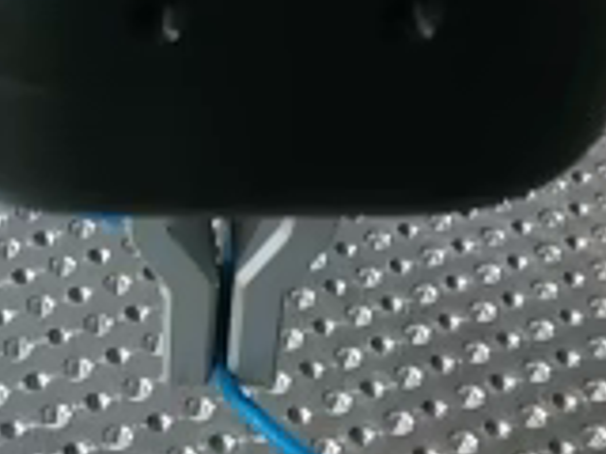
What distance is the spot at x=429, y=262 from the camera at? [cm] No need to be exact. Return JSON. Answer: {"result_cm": 43}
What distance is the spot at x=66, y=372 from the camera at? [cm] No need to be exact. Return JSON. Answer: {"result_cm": 35}
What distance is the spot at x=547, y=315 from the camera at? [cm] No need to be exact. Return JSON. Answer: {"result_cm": 42}
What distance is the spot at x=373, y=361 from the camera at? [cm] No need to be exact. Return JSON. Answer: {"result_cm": 39}
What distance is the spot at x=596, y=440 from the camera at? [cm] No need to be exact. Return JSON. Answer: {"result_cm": 39}
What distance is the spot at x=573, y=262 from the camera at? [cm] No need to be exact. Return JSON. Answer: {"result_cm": 44}
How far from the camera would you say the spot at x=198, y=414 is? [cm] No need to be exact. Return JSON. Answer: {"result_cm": 36}
